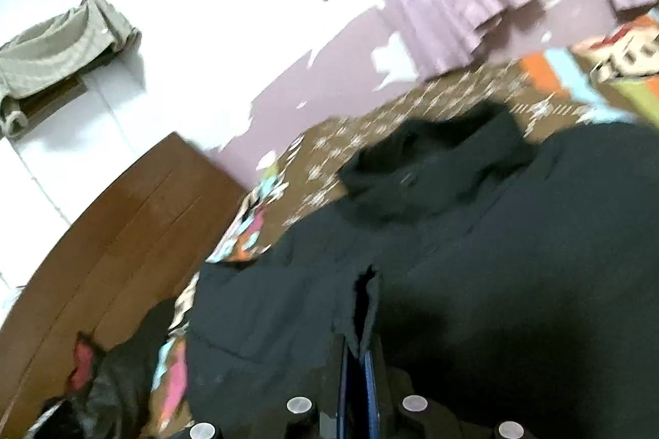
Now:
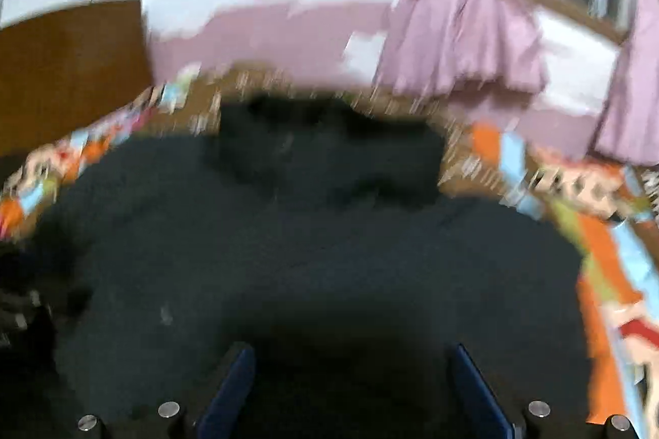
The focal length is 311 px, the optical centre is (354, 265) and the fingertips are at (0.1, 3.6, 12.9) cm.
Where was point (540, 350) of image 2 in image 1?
[654, 237]
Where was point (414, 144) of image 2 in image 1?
[491, 121]
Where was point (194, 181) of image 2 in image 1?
[349, 240]
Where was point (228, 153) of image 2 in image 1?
[365, 208]
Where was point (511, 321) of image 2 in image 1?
[623, 227]
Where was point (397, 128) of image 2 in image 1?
[472, 119]
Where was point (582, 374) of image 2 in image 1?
out of view
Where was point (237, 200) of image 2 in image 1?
[389, 235]
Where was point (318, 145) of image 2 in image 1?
[430, 168]
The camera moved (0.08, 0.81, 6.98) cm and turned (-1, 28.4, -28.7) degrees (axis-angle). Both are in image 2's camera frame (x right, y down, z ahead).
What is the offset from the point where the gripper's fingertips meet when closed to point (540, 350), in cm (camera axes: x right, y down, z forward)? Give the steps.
Same point in image 1: (654, 237)
Lens distortion: too large to triangulate
Depth by eye ≈ 15.5 cm
Right of the camera ≈ 11.0 cm
Down from the camera ≈ 5.0 cm
From the fingertips = (right, down, depth) - fingertips = (11.0, 5.0, 15.5) - (0.1, 3.6, 12.9) = (10.9, 1.4, 2.6) cm
Would closing now pinch that exact spot? no
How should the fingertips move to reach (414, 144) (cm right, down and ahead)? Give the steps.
Same point in image 1: (491, 121)
Lens distortion: too large to triangulate
Depth by eye ≈ 24.9 cm
Right of the camera ≈ 5.1 cm
Down from the camera ≈ -10.4 cm
From the fingertips = (right, down, depth) - fingertips = (5.1, -10.4, 24.9) - (0.1, 3.6, 12.9) = (5.0, -14.0, 12.0) cm
Would closing now pinch that exact spot? no
